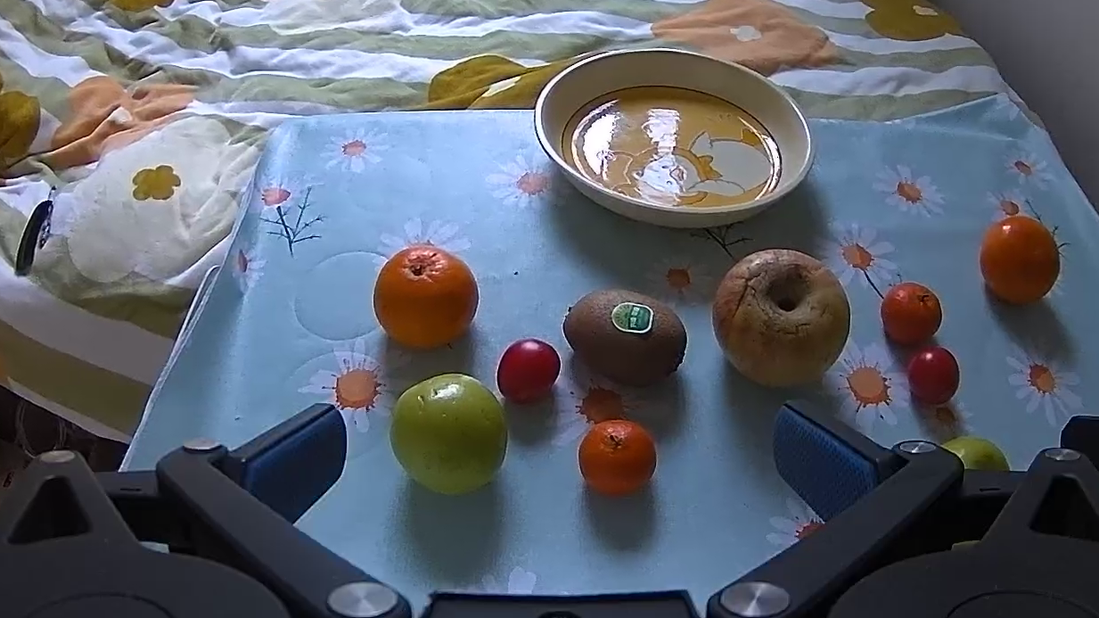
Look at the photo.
Does the green apple near <447, 422> stretch wider than 3 cm?
Answer: Yes.
Quick check: width of the small orange near <423, 298>, in centimetres?
Answer: Approx. 5.6 cm.
How distant is the small orange near <423, 298> from the green apple near <447, 422>, in centimetres?
Answer: Approx. 8.1 cm.
